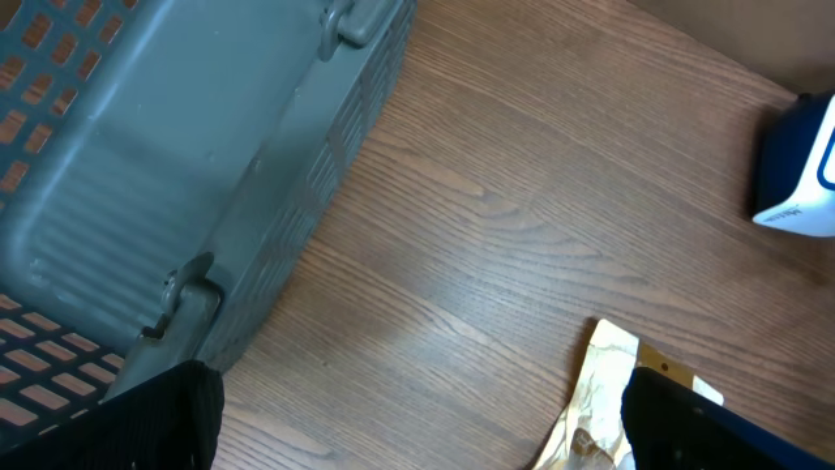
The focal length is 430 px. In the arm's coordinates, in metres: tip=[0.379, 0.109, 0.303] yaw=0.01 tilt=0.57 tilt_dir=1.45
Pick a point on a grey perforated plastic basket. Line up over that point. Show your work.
Grey perforated plastic basket: at (189, 109)
Where the gripper would land: (392, 306)
Offset right in the picture: about -0.195 m
Offset up in the picture: about 0.185 m
Picture right, in the arm's axes = (cos(yaw), sin(yaw)) = (cos(0.01), sin(0.01)) = (1.000, 0.010)
Picture up, in the arm's axes = (-sin(yaw), cos(yaw)) = (-0.010, 1.000)
Move = offset right * picture right + offset up * picture up = -0.195 * (1.000, 0.010) + 0.185 * (-0.010, 1.000) = (-0.197, 0.183) m
New position = tip + move = (0.379, 0.109) + (-0.197, 0.183) = (0.182, 0.292) m
Length of the move = sqrt((-0.197)^2 + 0.183^2) = 0.269 m
Already lined up (within 0.02 m)? 0.269 >= 0.02, so no
